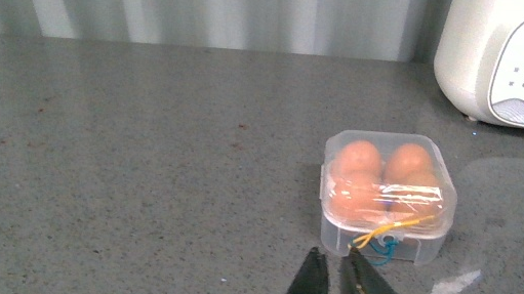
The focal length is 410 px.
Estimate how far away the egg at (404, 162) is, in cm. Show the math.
True span: about 3.9 cm
Endpoints: (385, 170), (428, 153)
Apparent span = sqrt((428 - 385)^2 + (170 - 153)^2) = 46 px
Depth = focal length * true span / apparent span = 410 * 3.9 / 46 = 34.8 cm
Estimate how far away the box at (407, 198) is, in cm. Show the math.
True span: about 9.8 cm
Endpoints: (320, 193), (456, 202)
Apparent span = sqrt((456 - 320)^2 + (202 - 193)^2) = 136 px
Depth = focal length * true span / apparent span = 410 * 9.8 / 136 = 29.5 cm
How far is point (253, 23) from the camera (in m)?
0.70
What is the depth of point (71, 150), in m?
0.42
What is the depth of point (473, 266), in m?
0.32
